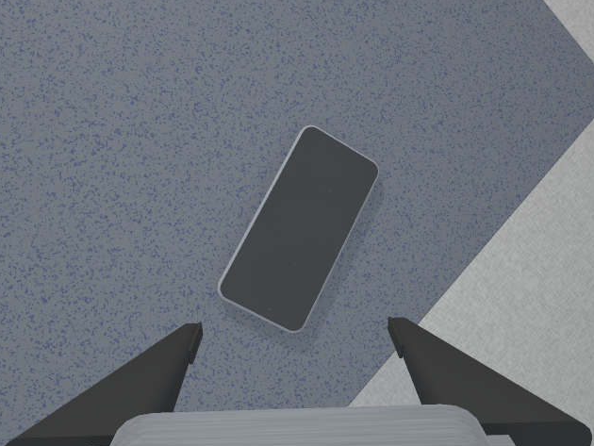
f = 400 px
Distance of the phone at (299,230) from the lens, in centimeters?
approximately 32.1 centimeters

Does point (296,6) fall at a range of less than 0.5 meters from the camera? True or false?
true

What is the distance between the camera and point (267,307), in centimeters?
approximately 31.1 centimeters

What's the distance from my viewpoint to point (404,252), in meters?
approximately 0.349 meters

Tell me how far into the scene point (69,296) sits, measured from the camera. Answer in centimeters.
approximately 28.9 centimeters

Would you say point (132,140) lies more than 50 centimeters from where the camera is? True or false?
false

